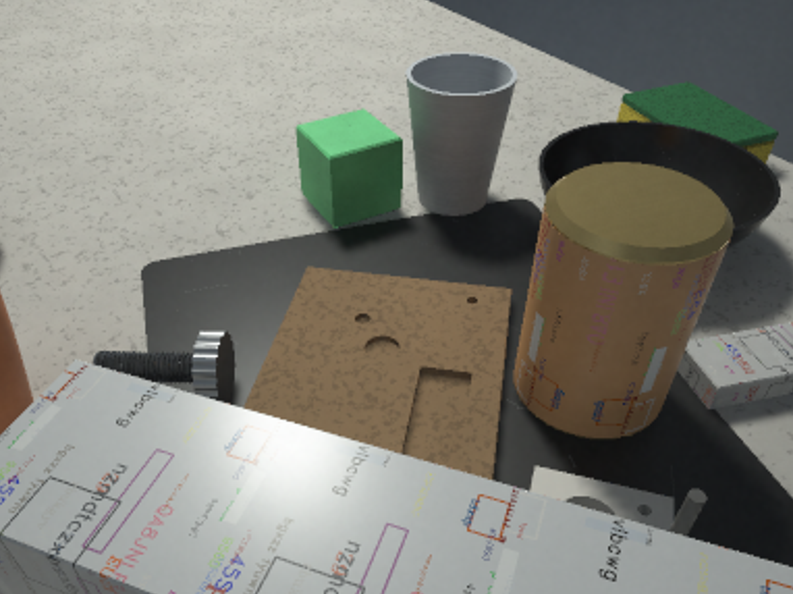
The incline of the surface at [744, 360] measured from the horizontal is 0°.
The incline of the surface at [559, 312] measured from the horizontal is 90°.
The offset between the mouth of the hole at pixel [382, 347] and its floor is 0.4 centimeters.
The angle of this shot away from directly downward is 52°.
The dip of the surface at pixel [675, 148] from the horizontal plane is 67°.
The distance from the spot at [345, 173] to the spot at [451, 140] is 7.0 centimeters.
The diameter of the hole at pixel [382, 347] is 1.9 centimeters.
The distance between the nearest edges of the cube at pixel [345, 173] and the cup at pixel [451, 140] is 0.9 centimeters.
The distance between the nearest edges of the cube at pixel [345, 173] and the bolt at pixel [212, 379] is 14.3 centimeters.
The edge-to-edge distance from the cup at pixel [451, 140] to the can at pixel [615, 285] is 12.8 centimeters.
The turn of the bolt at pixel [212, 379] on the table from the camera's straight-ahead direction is 89°.
